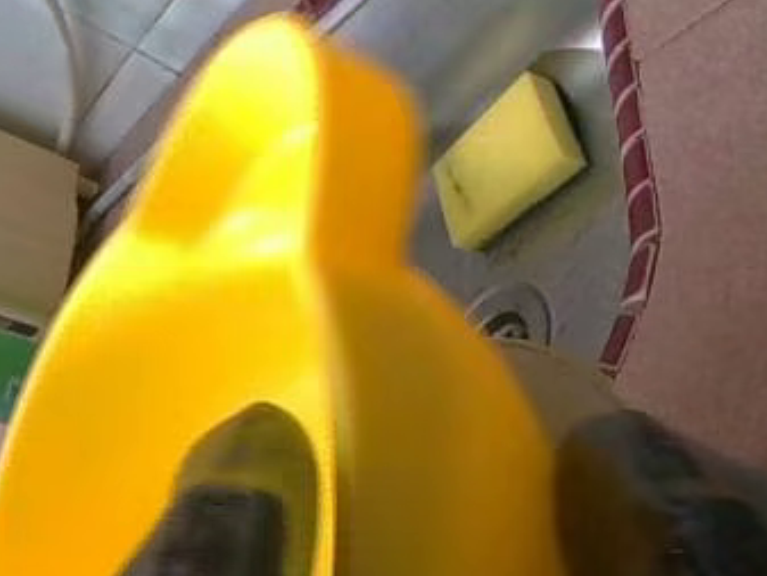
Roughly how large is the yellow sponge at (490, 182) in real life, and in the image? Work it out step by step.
Actual span: about 9.9 cm
Edges: (447, 226), (563, 110)
Apparent span = sqrt((563 - 447)^2 + (226 - 110)^2) = 164 px
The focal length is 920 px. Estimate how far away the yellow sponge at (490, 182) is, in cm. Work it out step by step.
Distance = focal length * actual span / apparent span = 920 * 9.9 / 164 = 55.5 cm
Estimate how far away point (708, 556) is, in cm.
6.8
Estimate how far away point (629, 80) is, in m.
0.302
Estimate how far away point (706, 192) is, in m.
0.262
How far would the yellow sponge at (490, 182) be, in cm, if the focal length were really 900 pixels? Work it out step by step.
Distance = focal length * actual span / apparent span = 900 * 9.9 / 164 = 54.3 cm
